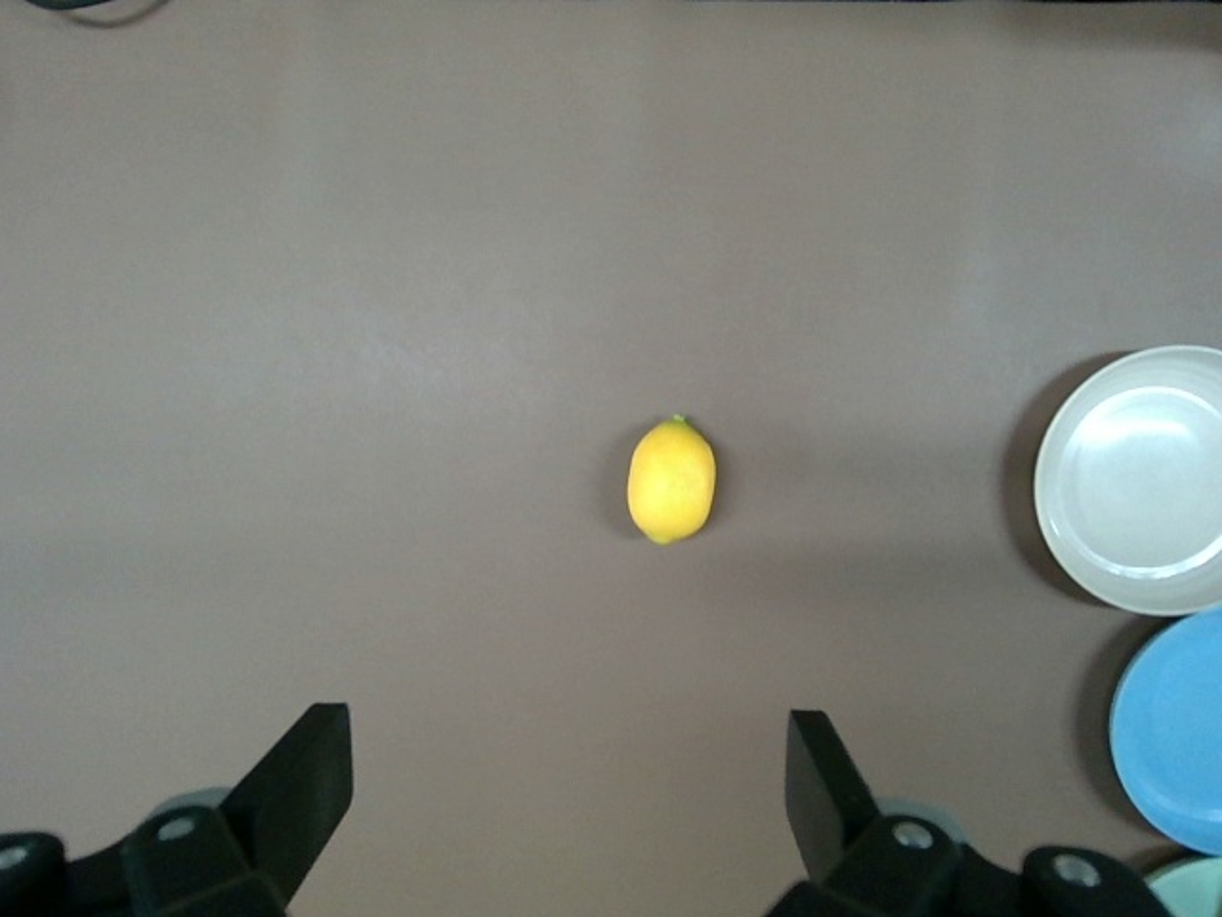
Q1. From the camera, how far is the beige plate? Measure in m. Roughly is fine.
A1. 0.54

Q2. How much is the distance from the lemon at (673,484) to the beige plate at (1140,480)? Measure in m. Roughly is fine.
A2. 0.35

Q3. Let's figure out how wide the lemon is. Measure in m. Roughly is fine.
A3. 0.06

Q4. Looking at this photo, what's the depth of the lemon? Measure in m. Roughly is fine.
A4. 0.51

